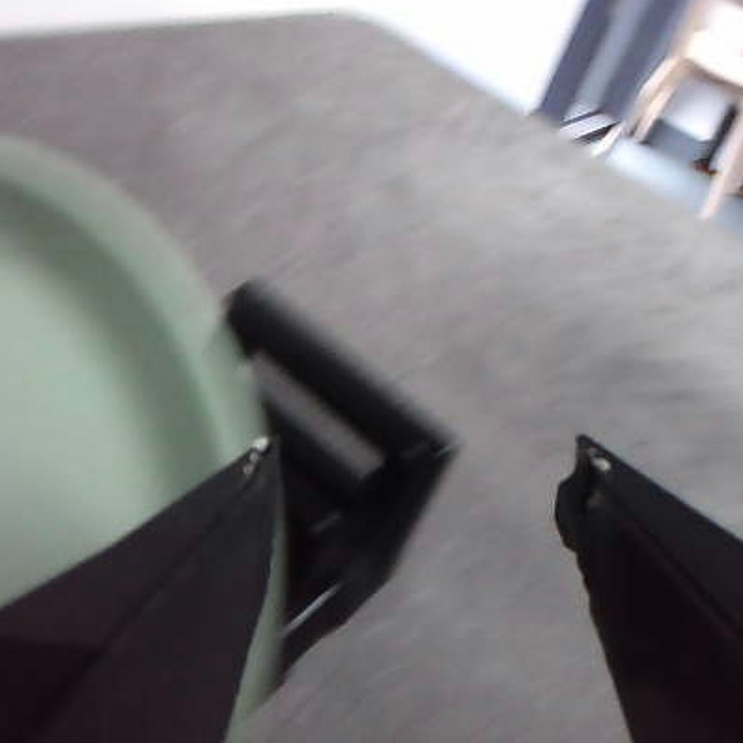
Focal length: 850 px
The gripper's remaining advance to be level with the green plate @ [2, 406] is 10.2 centimetres.
Horizontally, the green plate @ [2, 406] is offset from the gripper to the left.
